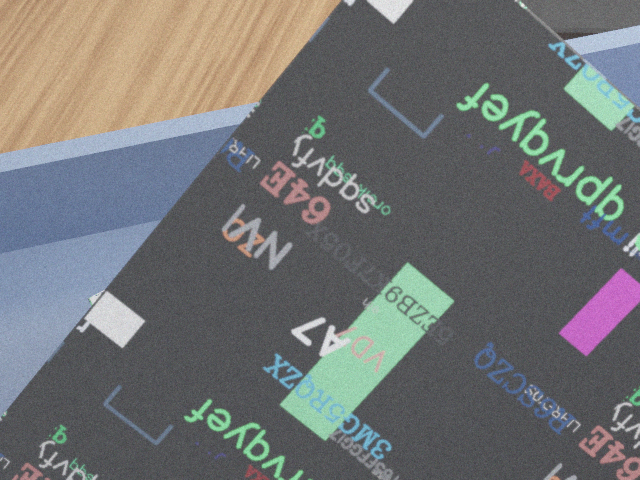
Seen from the camera, the surface at (110, 189) lies at a depth of 528 millimeters.
Of the surface at (82, 200) and the surface at (42, 458), the one farther from the camera is the surface at (82, 200).
Between the surface at (227, 476) and the surface at (107, 119), the object deeper in the scene is the surface at (107, 119).
The surface at (275, 308) lies at roughly 309 millimeters from the camera.
